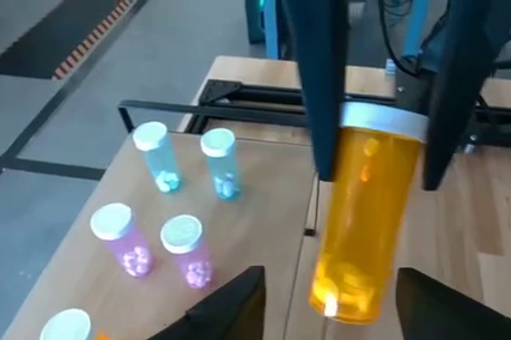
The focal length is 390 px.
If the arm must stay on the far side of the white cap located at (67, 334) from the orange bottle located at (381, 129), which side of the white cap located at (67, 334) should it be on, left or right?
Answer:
left
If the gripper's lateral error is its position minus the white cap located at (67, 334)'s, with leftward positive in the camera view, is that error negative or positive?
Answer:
negative
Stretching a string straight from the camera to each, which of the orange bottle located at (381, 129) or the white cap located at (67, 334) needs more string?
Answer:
the white cap
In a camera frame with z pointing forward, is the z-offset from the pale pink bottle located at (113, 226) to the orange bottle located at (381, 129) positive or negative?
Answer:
negative
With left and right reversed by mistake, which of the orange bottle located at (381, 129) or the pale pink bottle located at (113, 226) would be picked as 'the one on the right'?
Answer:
the pale pink bottle
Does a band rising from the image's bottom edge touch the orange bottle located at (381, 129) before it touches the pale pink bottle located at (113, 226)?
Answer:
no
